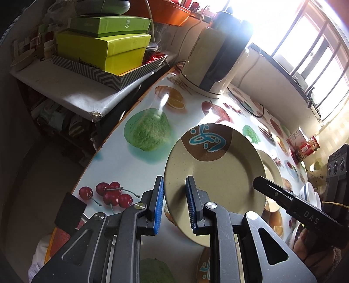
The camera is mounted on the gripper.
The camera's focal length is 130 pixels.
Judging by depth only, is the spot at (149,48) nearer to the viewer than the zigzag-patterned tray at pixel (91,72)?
no

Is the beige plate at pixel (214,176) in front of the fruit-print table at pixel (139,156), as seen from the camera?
yes

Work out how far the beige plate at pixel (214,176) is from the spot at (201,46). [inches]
11.8 in

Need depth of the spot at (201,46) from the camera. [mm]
255 mm

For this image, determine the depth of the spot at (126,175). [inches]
6.4 in

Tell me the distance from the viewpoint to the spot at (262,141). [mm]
330 mm

